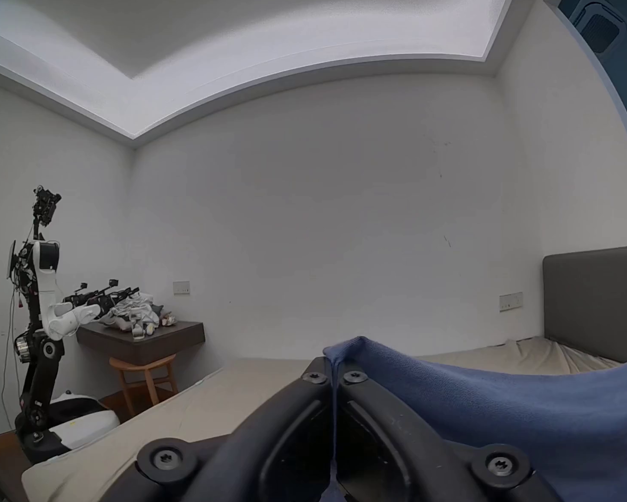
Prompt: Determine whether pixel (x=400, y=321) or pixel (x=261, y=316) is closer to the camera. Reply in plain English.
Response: Pixel (x=400, y=321) is nearer.

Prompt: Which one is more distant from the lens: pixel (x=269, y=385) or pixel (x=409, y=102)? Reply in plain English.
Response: pixel (x=409, y=102)

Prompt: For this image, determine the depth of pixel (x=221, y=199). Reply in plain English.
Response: Pixel (x=221, y=199) sits about 1.58 m away.

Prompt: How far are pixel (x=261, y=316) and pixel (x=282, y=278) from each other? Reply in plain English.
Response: Looks like 0.28 m.

